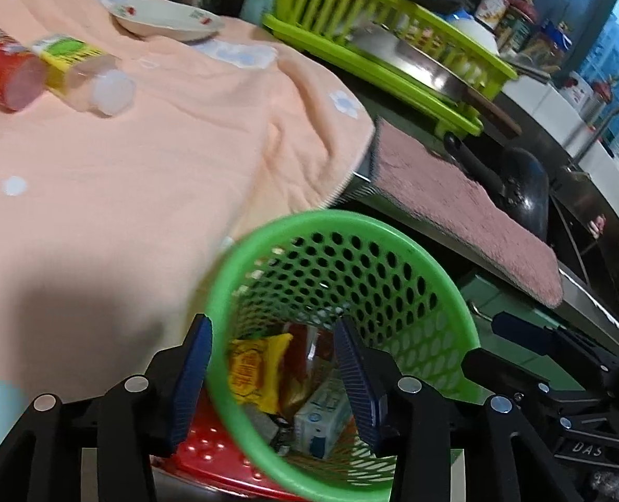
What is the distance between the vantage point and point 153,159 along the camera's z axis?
218 mm

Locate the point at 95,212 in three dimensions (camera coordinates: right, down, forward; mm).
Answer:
(-139, -24, 175)

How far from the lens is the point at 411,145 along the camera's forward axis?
15.90 inches

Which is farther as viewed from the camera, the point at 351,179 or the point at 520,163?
the point at 520,163

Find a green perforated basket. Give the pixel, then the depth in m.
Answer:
(323, 223), 0.313 m

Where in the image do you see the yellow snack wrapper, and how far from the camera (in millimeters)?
(253, 369), 333 millimeters

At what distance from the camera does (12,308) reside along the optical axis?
119 mm

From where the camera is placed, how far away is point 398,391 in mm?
76

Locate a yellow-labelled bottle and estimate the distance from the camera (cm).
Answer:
(83, 72), 19.1 cm

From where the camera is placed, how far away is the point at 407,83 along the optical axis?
0.424 metres

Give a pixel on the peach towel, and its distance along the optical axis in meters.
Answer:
(104, 176), 0.192 meters

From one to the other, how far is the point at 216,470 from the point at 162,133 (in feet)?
1.340

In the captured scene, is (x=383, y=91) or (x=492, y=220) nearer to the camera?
(x=492, y=220)

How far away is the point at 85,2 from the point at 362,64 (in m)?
0.420

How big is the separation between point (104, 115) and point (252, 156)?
0.142 m

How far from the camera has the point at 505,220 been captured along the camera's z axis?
0.408m

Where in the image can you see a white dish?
(161, 15)

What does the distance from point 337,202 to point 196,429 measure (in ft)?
1.128

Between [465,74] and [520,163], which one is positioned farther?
[520,163]

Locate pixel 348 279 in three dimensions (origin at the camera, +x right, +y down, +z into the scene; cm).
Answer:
(4.8, 3.5, 39.1)

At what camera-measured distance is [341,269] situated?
376 mm

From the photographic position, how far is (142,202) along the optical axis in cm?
19.5
